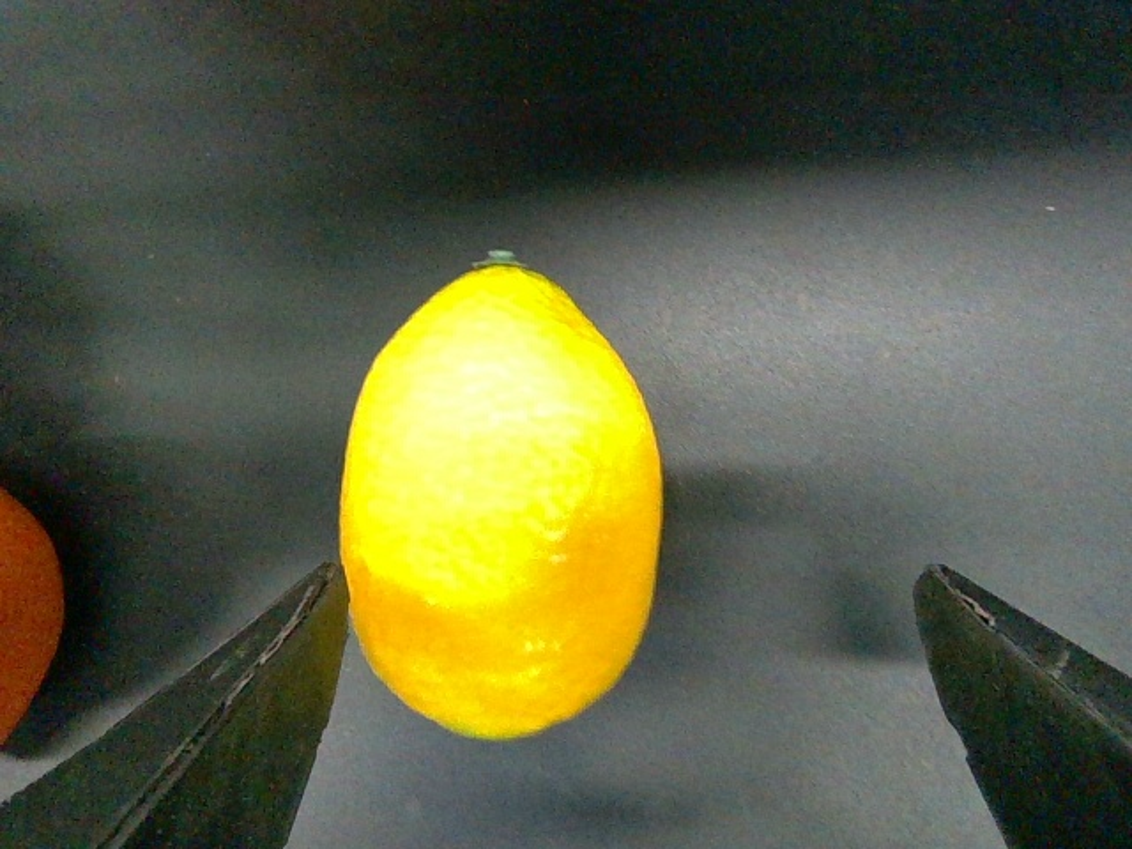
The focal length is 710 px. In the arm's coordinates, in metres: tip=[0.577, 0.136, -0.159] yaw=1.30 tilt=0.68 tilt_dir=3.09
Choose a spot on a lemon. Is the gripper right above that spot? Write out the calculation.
Lemon: pixel (501, 476)
Going straight down, the gripper lands at: (625, 586)
Error right in the picture: about -0.017 m
Error up in the picture: about 0.016 m
Picture right, in the arm's axes = (cos(yaw), sin(yaw)) = (cos(1.30), sin(1.30)) = (0.267, 0.964)
Picture up, in the arm's axes = (-sin(yaw), cos(yaw)) = (-0.964, 0.267)
Move = error right * picture right + error up * picture up = -0.017 * (0.267, 0.964) + 0.016 * (-0.964, 0.267) = (-0.020, -0.012) m
New position = tip + move = (0.577, 0.136) + (-0.020, -0.012) = (0.557, 0.124) m
Length of the move = sqrt((-0.020)^2 + (-0.012)^2) = 0.023 m
Lined up (within 0.02 m)? 0.023 >= 0.02, so no
